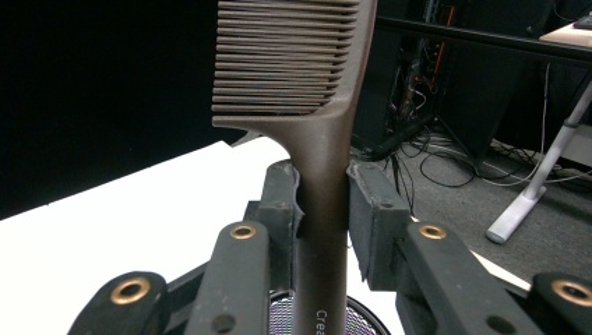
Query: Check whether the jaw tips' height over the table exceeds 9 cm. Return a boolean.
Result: true
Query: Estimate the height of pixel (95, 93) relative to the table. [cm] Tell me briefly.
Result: Its height is 6.2 cm.
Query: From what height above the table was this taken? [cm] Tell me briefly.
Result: The camera is at 25.7 cm.
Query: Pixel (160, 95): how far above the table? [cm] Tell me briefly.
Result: Its height is 3.4 cm.
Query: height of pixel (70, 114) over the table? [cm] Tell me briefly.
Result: It's 3.7 cm up.
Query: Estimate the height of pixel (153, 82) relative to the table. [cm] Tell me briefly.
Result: Its height is 6.1 cm.
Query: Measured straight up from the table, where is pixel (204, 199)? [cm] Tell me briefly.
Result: Its height is 0.0 cm.
